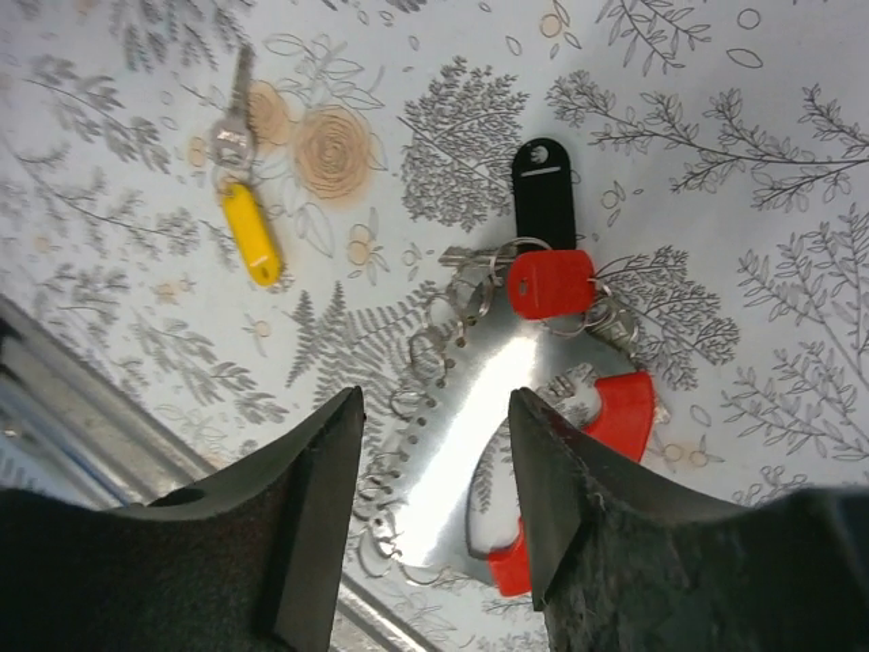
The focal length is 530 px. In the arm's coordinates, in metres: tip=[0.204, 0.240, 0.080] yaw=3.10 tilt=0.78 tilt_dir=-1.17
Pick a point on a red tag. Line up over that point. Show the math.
Red tag: at (550, 284)
Where the gripper would land: (508, 347)
Offset right in the image: about 0.022 m
Offset up in the image: about 0.029 m
Image right, in the arm's axes = (cos(yaw), sin(yaw)) = (cos(3.10), sin(3.10)) = (-0.999, 0.042)
Image up, in the arm's axes = (-sin(yaw), cos(yaw)) = (-0.042, -0.999)
Move = offset right * image right + offset up * image up = 0.022 * (-0.999, 0.042) + 0.029 * (-0.042, -0.999) = (-0.023, -0.028) m
New position = tip + move = (0.204, 0.240) + (-0.023, -0.028) = (0.181, 0.212) m
Distance to move = sqrt((-0.023)^2 + (-0.028)^2) = 0.036 m
Lined up before moving (within 0.02 m)? 0.036 >= 0.02, so no
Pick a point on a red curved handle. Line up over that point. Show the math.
Red curved handle: at (622, 424)
Where the gripper would land: (508, 347)
Offset right in the image: about 0.046 m
Offset up in the image: about -0.025 m
Image right, in the arm's axes = (cos(yaw), sin(yaw)) = (cos(3.10), sin(3.10)) = (-0.999, 0.042)
Image up, in the arm's axes = (-sin(yaw), cos(yaw)) = (-0.042, -0.999)
Move = offset right * image right + offset up * image up = 0.046 * (-0.999, 0.042) + (-0.025) * (-0.042, -0.999) = (-0.045, 0.027) m
New position = tip + move = (0.204, 0.240) + (-0.045, 0.027) = (0.159, 0.267) m
Distance to move = sqrt((-0.045)^2 + 0.027^2) = 0.052 m
Lined up before moving (within 0.02 m)? 0.052 >= 0.02, so no
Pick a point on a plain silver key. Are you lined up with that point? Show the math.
Plain silver key: at (234, 148)
Where the gripper would land: (508, 347)
Offset right in the image: about -0.130 m
Offset up in the image: about 0.085 m
Image right, in the arm's axes = (cos(yaw), sin(yaw)) = (cos(3.10), sin(3.10)) = (-0.999, 0.042)
Image up, in the arm's axes = (-sin(yaw), cos(yaw)) = (-0.042, -0.999)
Move = offset right * image right + offset up * image up = -0.130 * (-0.999, 0.042) + 0.085 * (-0.042, -0.999) = (0.126, -0.090) m
New position = tip + move = (0.204, 0.240) + (0.126, -0.090) = (0.330, 0.150) m
Distance to move = sqrt(0.126^2 + (-0.090)^2) = 0.155 m
Lined up (within 0.02 m)? 0.155 >= 0.02, so no
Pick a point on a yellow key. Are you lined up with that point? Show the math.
Yellow key: at (246, 220)
Where the gripper would land: (508, 347)
Offset right in the image: about -0.120 m
Offset up in the image: about 0.052 m
Image right, in the arm's axes = (cos(yaw), sin(yaw)) = (cos(3.10), sin(3.10)) = (-0.999, 0.042)
Image up, in the arm's axes = (-sin(yaw), cos(yaw)) = (-0.042, -0.999)
Move = offset right * image right + offset up * image up = -0.120 * (-0.999, 0.042) + 0.052 * (-0.042, -0.999) = (0.118, -0.057) m
New position = tip + move = (0.204, 0.240) + (0.118, -0.057) = (0.322, 0.183) m
Distance to move = sqrt(0.118^2 + (-0.057)^2) = 0.131 m
Lined up (within 0.02 m)? 0.131 >= 0.02, so no
